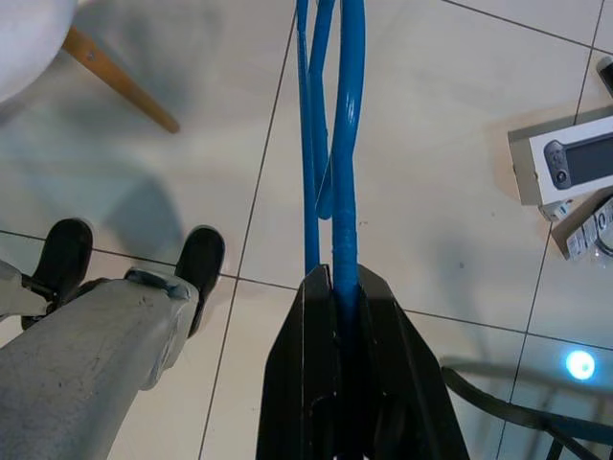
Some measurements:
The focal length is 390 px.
range to the surface at (509,21) (inches): 28.1
the surface at (150,159) / the surface at (509,21) distance (inches): 27.5
spatial distance the surface at (510,84) to the surface at (67,249) (inches): 32.5
estimated 3D distance, the surface at (179,120) to the surface at (233,230) (inches): 8.1
